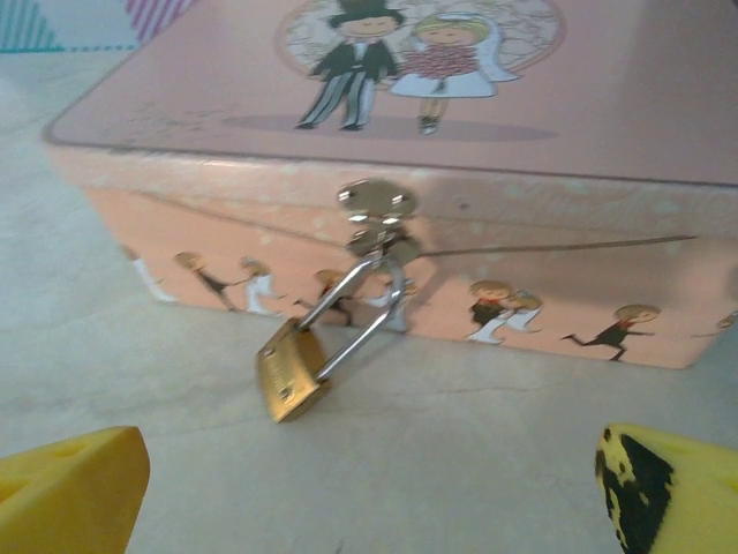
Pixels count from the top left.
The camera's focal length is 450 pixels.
Which way should the pink tin at (554, 127) slide to reach the nearer side edge of the photo, right or left?
=> Right
In a per-half count of items, which half's total, right or left, does the pink tin at (554, 127) add to?
=> Right
